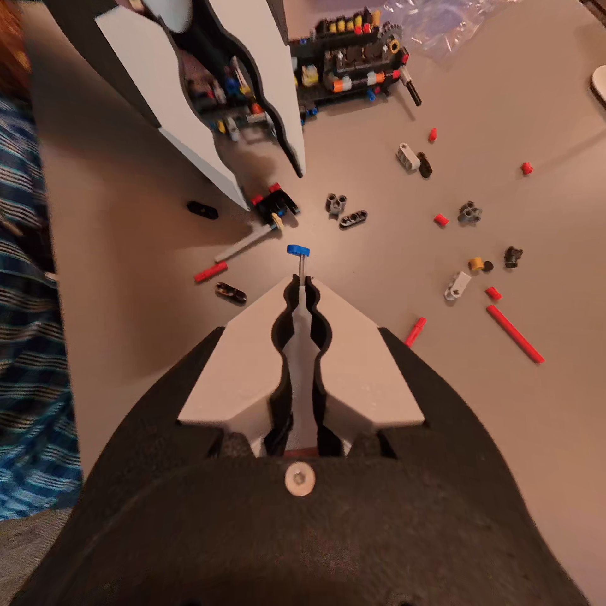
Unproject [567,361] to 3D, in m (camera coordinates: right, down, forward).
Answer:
(0.182, 0.040, 0.175)

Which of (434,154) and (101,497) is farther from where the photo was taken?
(434,154)

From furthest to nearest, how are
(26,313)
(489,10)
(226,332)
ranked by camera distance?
(489,10) → (26,313) → (226,332)

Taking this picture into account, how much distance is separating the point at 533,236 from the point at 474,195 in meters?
0.055

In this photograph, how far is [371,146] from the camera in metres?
0.219

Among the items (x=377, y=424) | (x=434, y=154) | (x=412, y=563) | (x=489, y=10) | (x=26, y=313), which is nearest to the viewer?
(x=412, y=563)

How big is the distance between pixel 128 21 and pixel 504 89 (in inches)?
12.46

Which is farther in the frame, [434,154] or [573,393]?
[434,154]

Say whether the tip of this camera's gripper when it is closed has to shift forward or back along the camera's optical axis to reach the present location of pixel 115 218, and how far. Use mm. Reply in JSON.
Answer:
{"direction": "forward", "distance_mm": 34}

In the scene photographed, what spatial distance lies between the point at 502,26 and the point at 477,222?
0.256 metres

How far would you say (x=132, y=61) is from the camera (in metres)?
0.119

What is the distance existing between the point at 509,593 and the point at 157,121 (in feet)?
0.650

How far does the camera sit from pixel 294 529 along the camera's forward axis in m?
0.043

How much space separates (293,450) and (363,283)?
118mm

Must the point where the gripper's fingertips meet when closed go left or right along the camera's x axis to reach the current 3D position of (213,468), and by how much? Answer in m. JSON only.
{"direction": "left", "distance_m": 0.018}

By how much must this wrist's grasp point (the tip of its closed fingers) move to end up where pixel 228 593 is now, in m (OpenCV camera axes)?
(-0.011, 0.057, -0.115)

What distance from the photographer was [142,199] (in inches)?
7.55

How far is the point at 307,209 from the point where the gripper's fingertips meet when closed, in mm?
74

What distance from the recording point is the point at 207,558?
4.0 centimetres

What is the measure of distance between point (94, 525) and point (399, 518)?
0.055m

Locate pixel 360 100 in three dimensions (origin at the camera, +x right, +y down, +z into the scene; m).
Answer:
(0.053, -0.185, 0.233)

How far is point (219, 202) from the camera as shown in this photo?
0.195m

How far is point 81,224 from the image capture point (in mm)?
183

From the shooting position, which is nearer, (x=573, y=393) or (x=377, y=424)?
(x=377, y=424)

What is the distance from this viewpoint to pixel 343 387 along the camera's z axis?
2.84 inches

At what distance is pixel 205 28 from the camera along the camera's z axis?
135 millimetres

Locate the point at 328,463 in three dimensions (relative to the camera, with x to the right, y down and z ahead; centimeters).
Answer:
(0.5, 3.3, 5.2)
